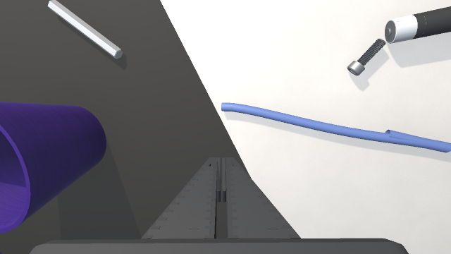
Prompt: The bolt: how far in front of the fingers, along the direction the hand points (m)? Leave out the unit.
Response: 0.05

Prompt: What's the fingertip-to-target distance if the target is the cup (m)? Leave out the unit.
Response: 0.11

Prompt: How far laterally do the gripper fingers have to travel to be aligned with the driver bit (m)?
Response: left 0.11

Prompt: How far does the hand have to reach forward to get level with the battery (m)? Leave out the unit.
Response: 0.05

